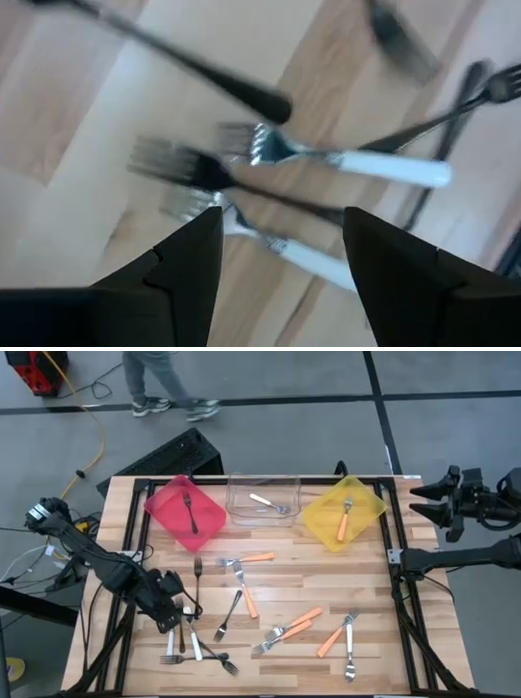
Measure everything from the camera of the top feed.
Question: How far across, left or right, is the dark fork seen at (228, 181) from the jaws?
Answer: To be in line with the dark fork seen at (228, 181), the fingertips should slide 2.6 cm to the left.

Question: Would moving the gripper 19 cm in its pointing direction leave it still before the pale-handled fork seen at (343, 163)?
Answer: Nope.

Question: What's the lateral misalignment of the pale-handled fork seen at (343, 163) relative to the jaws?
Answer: The left/right displacement of the pale-handled fork seen at (343, 163) relative to the tool tip is 4.8 cm to the right.

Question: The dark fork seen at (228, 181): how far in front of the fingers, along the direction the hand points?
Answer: Projected onto the approach axis, the distance from the fingertips to the dark fork seen at (228, 181) comes to 9.4 cm.

